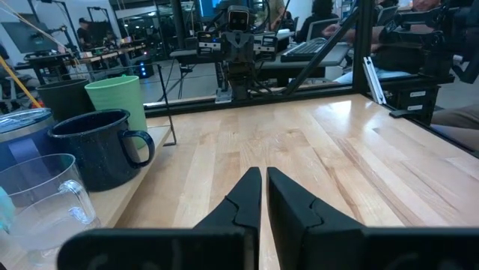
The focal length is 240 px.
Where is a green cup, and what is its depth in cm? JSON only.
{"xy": [115, 92], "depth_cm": 37.9}
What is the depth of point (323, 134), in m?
0.511
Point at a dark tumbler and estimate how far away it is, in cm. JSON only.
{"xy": [63, 96], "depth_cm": 38.2}
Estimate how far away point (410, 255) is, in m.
0.036
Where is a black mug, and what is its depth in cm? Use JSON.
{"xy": [92, 136], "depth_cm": 29.3}
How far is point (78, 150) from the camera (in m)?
0.295
